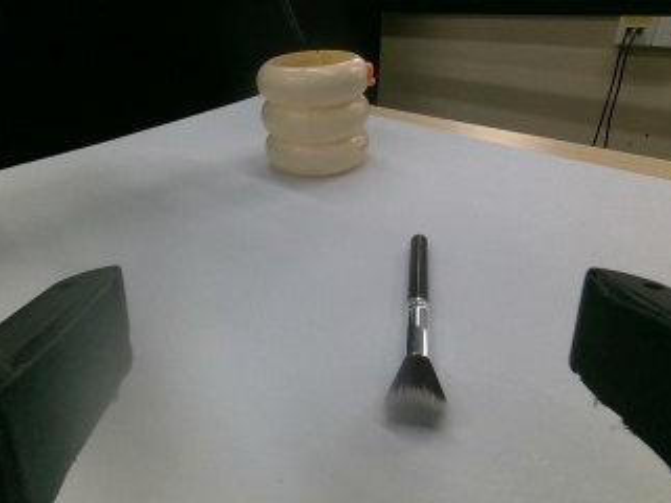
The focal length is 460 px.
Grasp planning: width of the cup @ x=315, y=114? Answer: About 9.6 centimeters, judging by the image.
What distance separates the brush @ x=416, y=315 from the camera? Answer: It's roughly 24.3 centimeters from the lens.
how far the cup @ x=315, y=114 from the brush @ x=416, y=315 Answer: 22.0 centimeters or so.
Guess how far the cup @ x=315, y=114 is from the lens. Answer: Its depth is about 39.4 centimeters.
